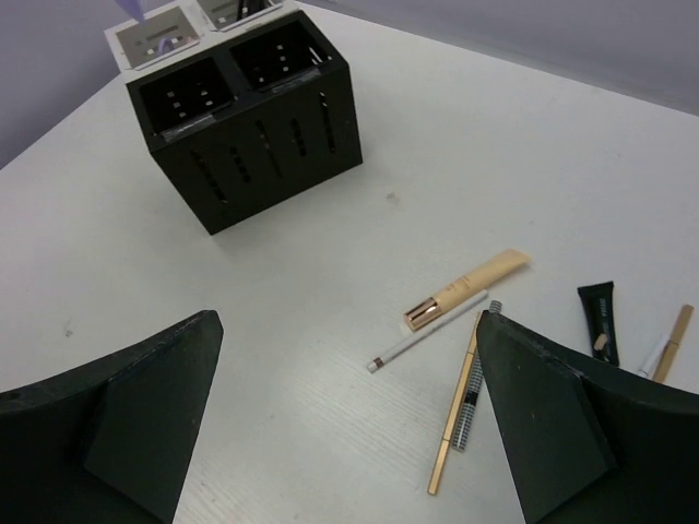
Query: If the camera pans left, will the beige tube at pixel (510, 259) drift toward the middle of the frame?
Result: No.
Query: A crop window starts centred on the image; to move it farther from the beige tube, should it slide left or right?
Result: Left.
